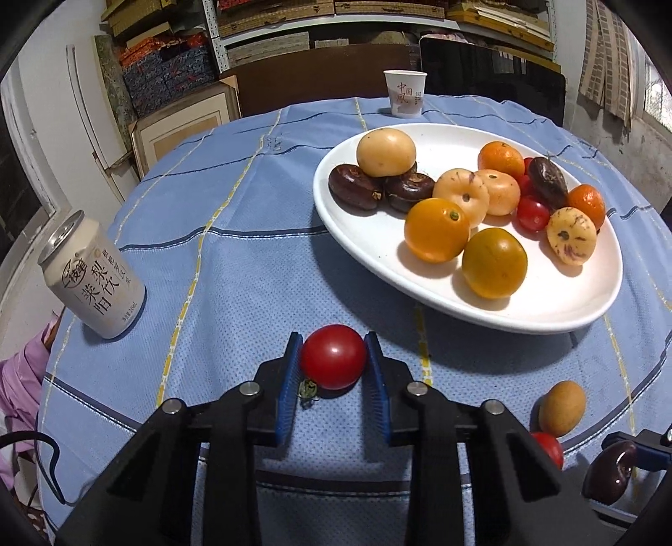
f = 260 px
The distance from the camera to the red tomato seen at (333, 356) comes out to 10 centimetres.
The distance between the lens and the bench seen at (235, 269) is 17 centimetres.
Looking at the white plate seen at (546, 311) and the surface at (297, 262), the one further back is the surface at (297, 262).
